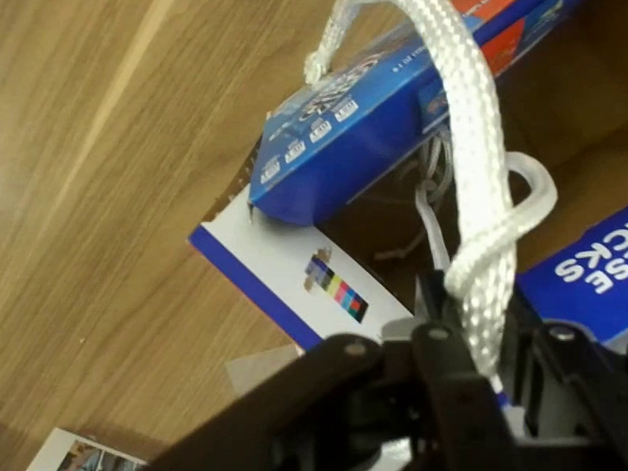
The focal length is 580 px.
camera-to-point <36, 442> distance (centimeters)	57
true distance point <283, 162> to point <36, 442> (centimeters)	46
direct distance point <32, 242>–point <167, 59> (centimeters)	19
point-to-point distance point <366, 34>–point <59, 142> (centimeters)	25
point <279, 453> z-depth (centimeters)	9
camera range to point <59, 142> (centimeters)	48
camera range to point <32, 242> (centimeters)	50
